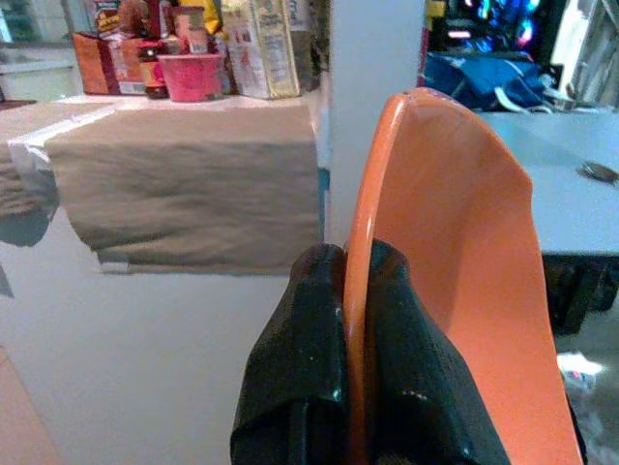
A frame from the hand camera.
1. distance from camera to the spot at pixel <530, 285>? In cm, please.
Roughly 20.0 cm from the viewpoint.
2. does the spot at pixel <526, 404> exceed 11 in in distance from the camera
nope
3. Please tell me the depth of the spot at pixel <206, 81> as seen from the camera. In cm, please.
That's 72.8 cm.
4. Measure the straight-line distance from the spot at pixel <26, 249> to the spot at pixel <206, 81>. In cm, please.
My estimate is 40.6 cm.
